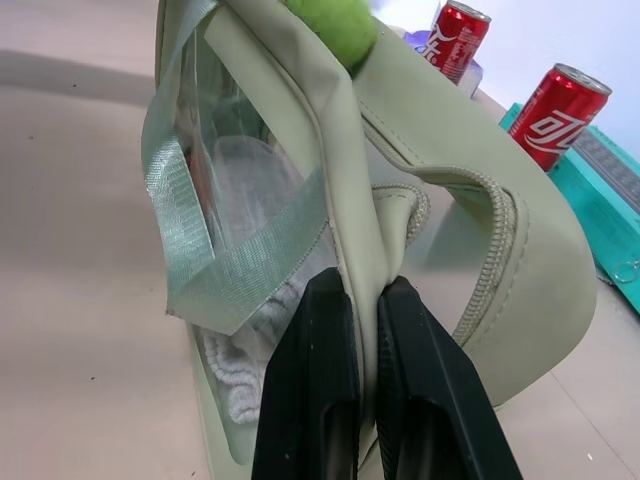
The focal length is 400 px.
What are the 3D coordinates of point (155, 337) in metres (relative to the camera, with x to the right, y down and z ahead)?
(-0.086, 0.052, 0.210)

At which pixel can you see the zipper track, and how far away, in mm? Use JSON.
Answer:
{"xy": [497, 234], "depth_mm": 85}

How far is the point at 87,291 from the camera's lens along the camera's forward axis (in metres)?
0.216

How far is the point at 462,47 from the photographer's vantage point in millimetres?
432

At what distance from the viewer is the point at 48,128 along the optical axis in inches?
11.76

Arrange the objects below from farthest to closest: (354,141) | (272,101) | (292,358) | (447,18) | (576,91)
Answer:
1. (447,18)
2. (576,91)
3. (272,101)
4. (354,141)
5. (292,358)

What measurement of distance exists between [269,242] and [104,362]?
131mm

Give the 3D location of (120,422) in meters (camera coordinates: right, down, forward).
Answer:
(-0.089, 0.083, 0.176)

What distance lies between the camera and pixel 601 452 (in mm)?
239

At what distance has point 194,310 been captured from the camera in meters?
0.143

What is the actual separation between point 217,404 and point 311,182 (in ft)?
0.435

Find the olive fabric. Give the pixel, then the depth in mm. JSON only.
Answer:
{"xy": [366, 240], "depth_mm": 82}

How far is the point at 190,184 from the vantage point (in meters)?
0.181

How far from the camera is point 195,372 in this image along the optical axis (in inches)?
7.92

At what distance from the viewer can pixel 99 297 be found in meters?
0.216

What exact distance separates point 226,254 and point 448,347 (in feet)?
0.270

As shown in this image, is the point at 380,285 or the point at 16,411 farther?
the point at 16,411

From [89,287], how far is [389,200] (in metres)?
0.192

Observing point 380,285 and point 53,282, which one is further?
point 53,282
